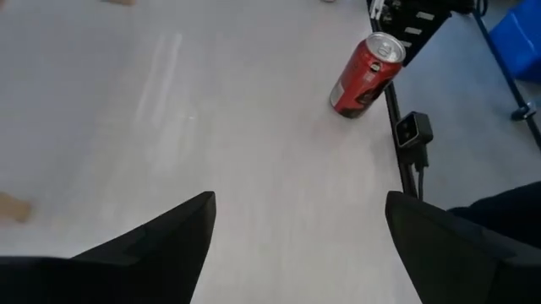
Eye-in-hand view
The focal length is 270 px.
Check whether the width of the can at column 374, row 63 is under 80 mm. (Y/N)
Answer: Y
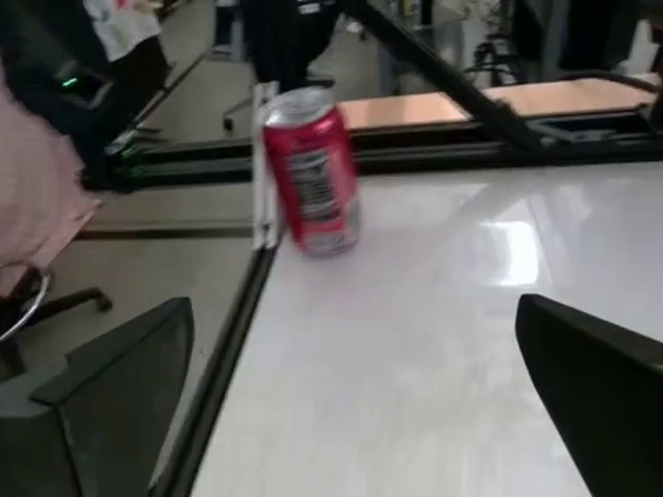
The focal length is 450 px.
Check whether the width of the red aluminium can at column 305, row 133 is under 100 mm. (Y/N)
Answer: Y
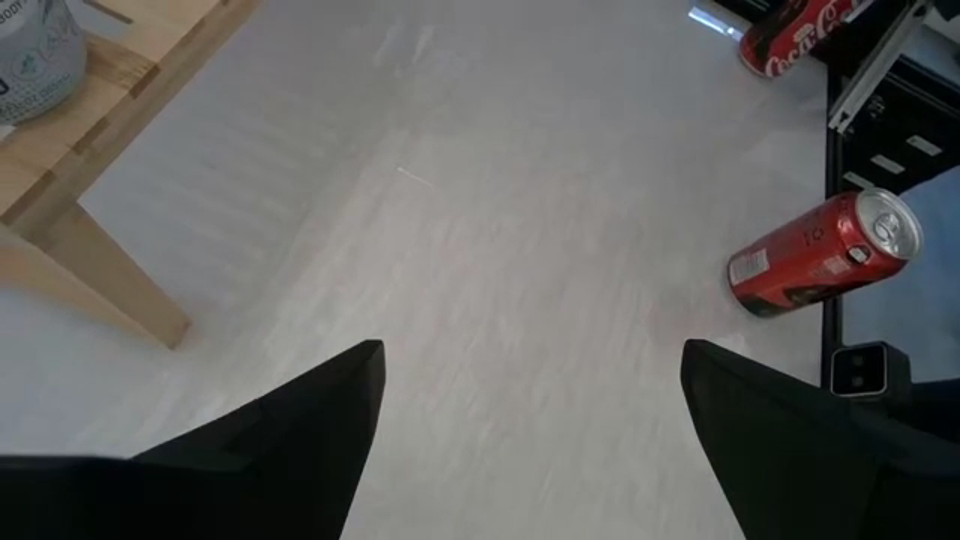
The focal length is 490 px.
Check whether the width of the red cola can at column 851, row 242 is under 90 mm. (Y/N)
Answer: Y
